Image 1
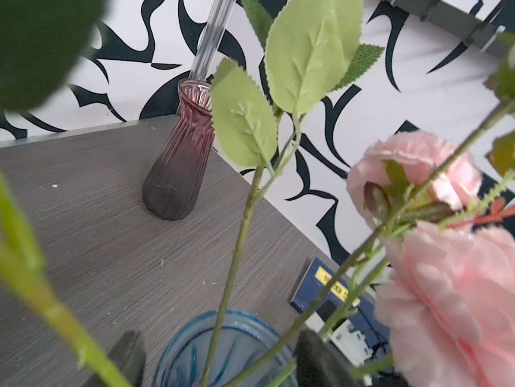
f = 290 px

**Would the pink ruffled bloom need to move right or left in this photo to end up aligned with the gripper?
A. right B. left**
B

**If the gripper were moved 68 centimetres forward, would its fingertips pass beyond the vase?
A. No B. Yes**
B

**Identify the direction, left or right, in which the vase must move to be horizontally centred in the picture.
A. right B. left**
A

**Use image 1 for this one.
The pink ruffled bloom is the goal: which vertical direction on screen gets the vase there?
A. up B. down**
B

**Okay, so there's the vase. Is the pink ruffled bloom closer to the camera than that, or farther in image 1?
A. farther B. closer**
B

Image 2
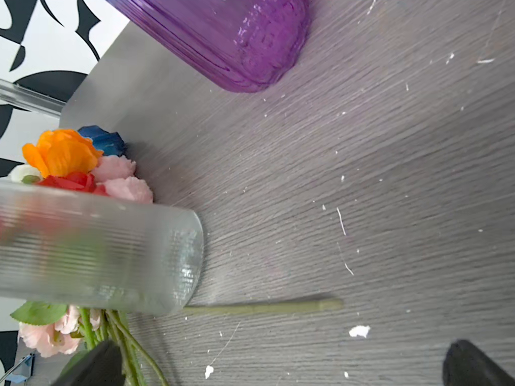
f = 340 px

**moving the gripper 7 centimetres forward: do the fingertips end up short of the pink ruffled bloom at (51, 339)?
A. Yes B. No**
A

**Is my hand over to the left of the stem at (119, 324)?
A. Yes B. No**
B

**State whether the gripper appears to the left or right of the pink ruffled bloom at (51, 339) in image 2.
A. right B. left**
A

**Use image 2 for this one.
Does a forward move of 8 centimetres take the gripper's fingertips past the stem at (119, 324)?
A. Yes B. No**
B

